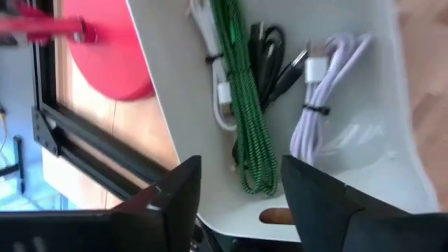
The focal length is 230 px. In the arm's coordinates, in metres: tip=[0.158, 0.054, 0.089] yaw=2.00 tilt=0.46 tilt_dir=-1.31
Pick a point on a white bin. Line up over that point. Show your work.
White bin: at (351, 140)
Where the gripper would land: (288, 121)
Error right in the picture ≈ 0.050 m
Error up in the picture ≈ -0.011 m
Picture right, in the arm's axes = (cos(yaw), sin(yaw)) = (cos(2.00), sin(2.00)) = (-0.416, 0.909)
Picture up, in the arm's axes = (-sin(yaw), cos(yaw)) = (-0.909, -0.416)
Move = error right · picture right + error up · picture up = 0.050 · (-0.416, 0.909) + (-0.011) · (-0.909, -0.416) = (-0.011, 0.050) m
Goal = tip + move = (0.158, 0.054) + (-0.011, 0.050) = (0.147, 0.104) m
Distance to move = √((-0.011)² + 0.050²) = 0.051 m
Lined up to begin with (within 0.02 m)? 0.051 ≥ 0.02, so no
